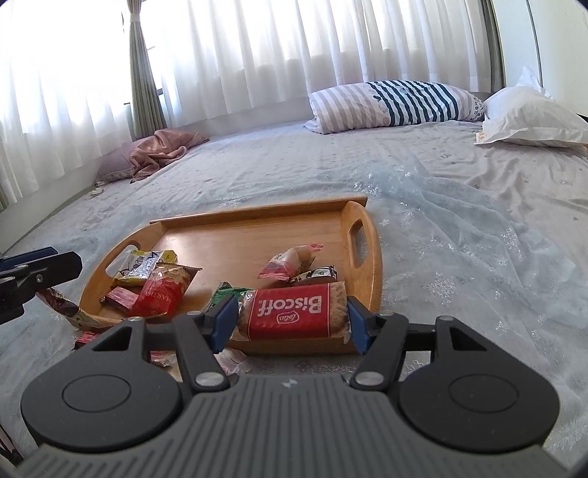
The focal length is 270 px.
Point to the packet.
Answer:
(63, 307)

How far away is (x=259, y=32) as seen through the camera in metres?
1.308

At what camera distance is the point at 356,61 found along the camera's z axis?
1.337 metres

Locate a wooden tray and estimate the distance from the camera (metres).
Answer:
[257, 235], 0.376 metres

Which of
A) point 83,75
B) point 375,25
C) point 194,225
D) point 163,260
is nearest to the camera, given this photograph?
point 163,260

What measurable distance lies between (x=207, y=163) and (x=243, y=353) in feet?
2.877

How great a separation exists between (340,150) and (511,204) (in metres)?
0.539

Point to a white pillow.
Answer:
(533, 117)

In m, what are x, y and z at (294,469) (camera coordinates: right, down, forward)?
(0.000, 0.038, 0.032)

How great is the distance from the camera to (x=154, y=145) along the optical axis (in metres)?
1.241

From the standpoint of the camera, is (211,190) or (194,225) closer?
(194,225)

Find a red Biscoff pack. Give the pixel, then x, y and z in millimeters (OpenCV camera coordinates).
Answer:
[294,316], at (2, 39, 129)

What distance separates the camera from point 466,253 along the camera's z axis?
0.257 meters

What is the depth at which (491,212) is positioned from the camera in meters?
0.302

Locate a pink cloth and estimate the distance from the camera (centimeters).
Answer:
(162, 147), 124.6 centimeters

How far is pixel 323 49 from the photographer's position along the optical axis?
1333mm

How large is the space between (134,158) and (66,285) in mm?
920

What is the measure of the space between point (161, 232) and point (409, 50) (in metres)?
1.653

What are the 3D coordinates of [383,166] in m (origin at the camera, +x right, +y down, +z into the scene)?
(0.162, -0.121, 0.454)

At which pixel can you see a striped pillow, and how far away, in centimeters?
(393, 103), 107.0 centimeters

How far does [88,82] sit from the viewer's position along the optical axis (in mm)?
987

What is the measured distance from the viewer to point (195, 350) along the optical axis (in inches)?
2.73
